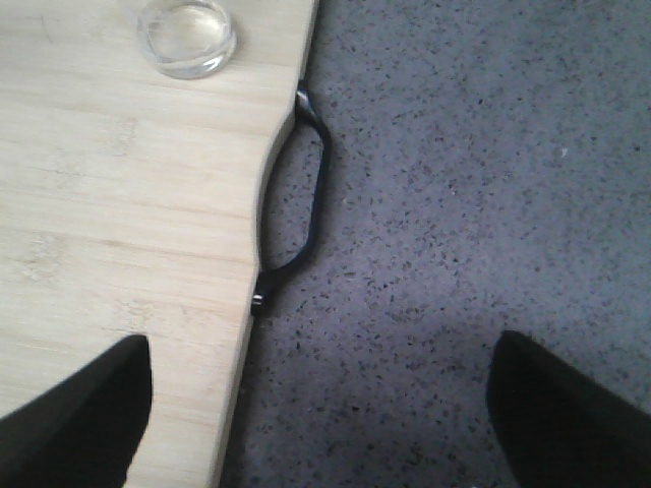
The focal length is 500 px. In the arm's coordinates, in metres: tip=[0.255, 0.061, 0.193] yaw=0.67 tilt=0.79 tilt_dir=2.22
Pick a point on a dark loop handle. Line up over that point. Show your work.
Dark loop handle: at (270, 279)
Spot straight below the gripper: (328, 403)
Gap right in the picture ≈ -0.022 m
Gap up in the picture ≈ 0.045 m
Picture right, in the arm's axes = (cos(yaw), sin(yaw)) = (cos(0.67), sin(0.67)) = (0.784, 0.621)
Picture up, in the arm's axes = (-sin(yaw), cos(yaw)) = (-0.621, 0.784)
Move = gap right × picture right + gap up × picture up = -0.022 × (0.784, 0.621) + 0.045 × (-0.621, 0.784) = (-0.045, 0.022) m
New position = tip + move = (0.255, 0.061) + (-0.045, 0.022) = (0.210, 0.083) m
Distance to move = √((-0.045)² + 0.022²) = 0.050 m
Lined up before the move (within 0.02 m)? 0.050 ≥ 0.02, so no
